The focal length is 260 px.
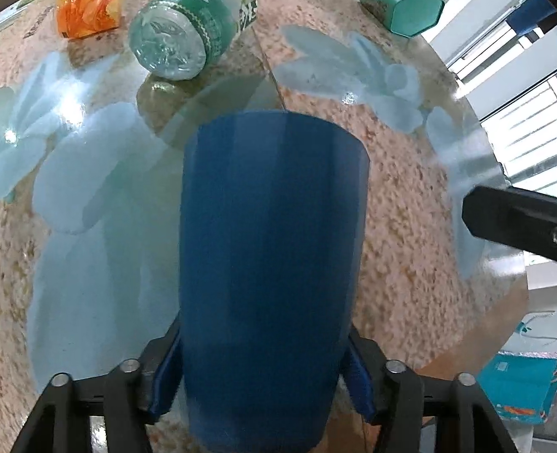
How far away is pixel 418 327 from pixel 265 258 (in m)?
0.150

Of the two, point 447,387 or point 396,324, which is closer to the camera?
point 447,387

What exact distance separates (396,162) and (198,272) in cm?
17.5

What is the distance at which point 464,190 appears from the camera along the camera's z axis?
0.212 m

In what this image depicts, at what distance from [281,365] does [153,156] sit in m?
0.128

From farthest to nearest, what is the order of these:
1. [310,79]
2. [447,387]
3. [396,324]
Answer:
[310,79] > [396,324] > [447,387]

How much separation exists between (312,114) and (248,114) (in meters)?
0.117

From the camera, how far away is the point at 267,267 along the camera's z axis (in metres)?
0.068

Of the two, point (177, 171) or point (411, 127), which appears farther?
point (411, 127)

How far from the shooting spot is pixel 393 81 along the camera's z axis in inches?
8.74

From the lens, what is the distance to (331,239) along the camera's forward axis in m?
0.073

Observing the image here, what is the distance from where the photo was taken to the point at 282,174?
6.9cm

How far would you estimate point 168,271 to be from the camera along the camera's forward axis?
0.399 feet

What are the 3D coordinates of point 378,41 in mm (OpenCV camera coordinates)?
(127, -235, 245)

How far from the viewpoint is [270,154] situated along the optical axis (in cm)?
6.9

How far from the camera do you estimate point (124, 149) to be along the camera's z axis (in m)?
0.129

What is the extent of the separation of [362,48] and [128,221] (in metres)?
0.280

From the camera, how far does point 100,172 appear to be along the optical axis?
4.82 inches

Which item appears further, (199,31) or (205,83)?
(205,83)

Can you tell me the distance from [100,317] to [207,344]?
79 mm

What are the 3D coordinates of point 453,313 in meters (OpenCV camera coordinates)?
(0.147, 0.068, 0.170)

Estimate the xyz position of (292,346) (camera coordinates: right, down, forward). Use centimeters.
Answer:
(0.4, 3.5, 6.9)

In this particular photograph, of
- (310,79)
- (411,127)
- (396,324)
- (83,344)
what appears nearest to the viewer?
(83,344)
